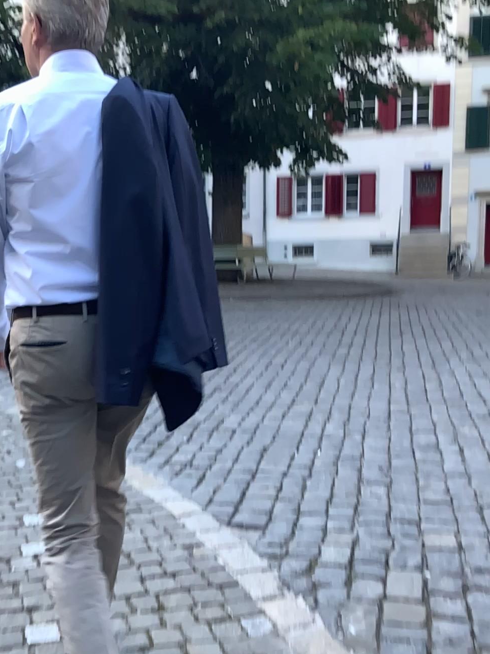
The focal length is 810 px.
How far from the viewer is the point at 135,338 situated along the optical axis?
69.0 inches

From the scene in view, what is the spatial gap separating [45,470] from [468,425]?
11.9ft

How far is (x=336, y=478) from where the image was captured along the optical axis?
4010 mm

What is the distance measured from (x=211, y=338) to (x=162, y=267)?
0.19 metres

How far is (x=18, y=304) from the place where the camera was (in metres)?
1.76

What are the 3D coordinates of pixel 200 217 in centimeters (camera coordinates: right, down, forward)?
(-10, -25, 185)

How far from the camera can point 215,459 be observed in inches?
172

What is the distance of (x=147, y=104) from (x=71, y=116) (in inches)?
6.6

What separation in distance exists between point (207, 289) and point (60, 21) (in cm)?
68

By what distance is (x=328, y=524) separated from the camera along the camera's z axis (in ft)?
11.3

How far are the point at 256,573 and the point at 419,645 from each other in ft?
2.24

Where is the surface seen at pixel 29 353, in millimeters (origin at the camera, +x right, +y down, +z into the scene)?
(-472, 59, 1750)

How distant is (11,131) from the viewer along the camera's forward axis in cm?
171

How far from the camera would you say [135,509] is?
3.55 metres

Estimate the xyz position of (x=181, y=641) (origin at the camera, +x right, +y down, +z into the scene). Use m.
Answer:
(-0.20, 0.96, 2.44)

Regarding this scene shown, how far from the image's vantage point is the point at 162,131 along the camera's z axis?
1.76 metres

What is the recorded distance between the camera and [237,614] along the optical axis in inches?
104
